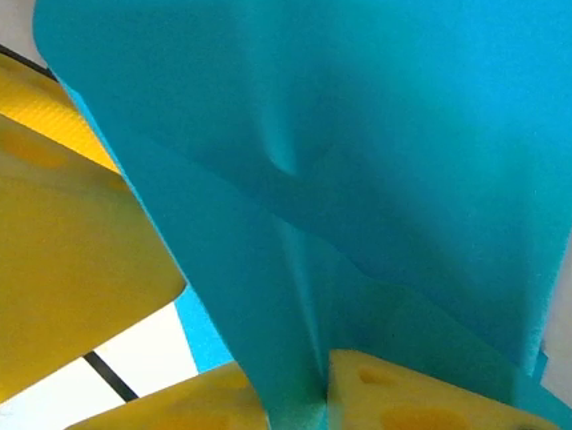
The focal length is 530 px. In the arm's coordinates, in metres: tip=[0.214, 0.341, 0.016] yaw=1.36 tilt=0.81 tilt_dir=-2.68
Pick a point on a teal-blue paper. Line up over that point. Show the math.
Teal-blue paper: at (339, 67)
Where the gripper would land: (302, 379)
Error right in the picture: about 0.009 m
Error up in the picture: about 0.056 m
Picture right, in the arm's axes = (cos(yaw), sin(yaw)) = (cos(1.36), sin(1.36)) = (0.209, 0.978)
Picture up, in the arm's axes = (-sin(yaw), cos(yaw)) = (-0.978, 0.209)
Move = error right * picture right + error up * picture up = 0.009 * (0.209, 0.978) + 0.056 * (-0.978, 0.209) = (-0.053, 0.021) m
New position = tip + move = (0.214, 0.341) + (-0.053, 0.021) = (0.161, 0.362) m
Length of the move = sqrt((-0.053)^2 + 0.021^2) = 0.057 m
Lined up before the move (within 0.02 m)? 0.057 >= 0.02, so no
